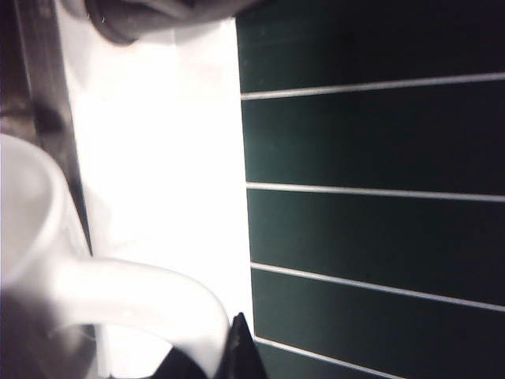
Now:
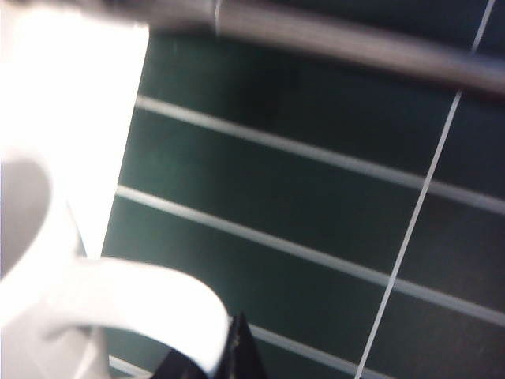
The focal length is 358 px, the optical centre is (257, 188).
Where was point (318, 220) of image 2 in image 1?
[472, 156]
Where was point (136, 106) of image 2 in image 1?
[242, 100]
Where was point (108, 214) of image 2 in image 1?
[245, 210]
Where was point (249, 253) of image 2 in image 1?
[396, 214]
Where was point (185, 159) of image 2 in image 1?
[300, 136]
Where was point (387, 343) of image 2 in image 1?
out of view
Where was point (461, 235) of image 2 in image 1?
out of view
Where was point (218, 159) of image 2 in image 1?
[334, 124]
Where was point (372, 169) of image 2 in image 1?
out of view
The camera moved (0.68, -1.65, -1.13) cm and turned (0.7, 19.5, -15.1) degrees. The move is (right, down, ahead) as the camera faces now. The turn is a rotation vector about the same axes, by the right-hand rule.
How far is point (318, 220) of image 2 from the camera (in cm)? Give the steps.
Same point in image 1: (472, 156)
Lens distortion: small
With the camera's turn undone = (472, 156) rotated by (-0.7, -19.5, 15.1) degrees = (331, 199)
Shift in y = 199 - 220 = -21 px
Pixels from centre = 199 - 188 = 11 px
Depth = (focal length * move down - pixels from centre * move ahead) / shift = (358 * (-1.65) - 11 * (-1.13)) / (-21) = (-590.7 - (-12.43)) / (-21) = -578.27 / (-21) = 27.5 cm
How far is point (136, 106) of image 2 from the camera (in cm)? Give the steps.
Same point in image 1: (242, 100)
Lens distortion: small
With the camera's turn undone = (242, 100) rotated by (-0.7, -19.5, 15.1) degrees = (140, 82)
Shift in y = 82 - 106 = -24 px
Pixels from centre = 82 - 188 = -106 px
Depth = (focal length * move down - pixels from centre * move ahead) / shift = (358 * (-1.65) - (-106) * (-1.13)) / (-24) = (-590.7 - 119.78) / (-24) = -710.48 / (-24) = 29.6 cm
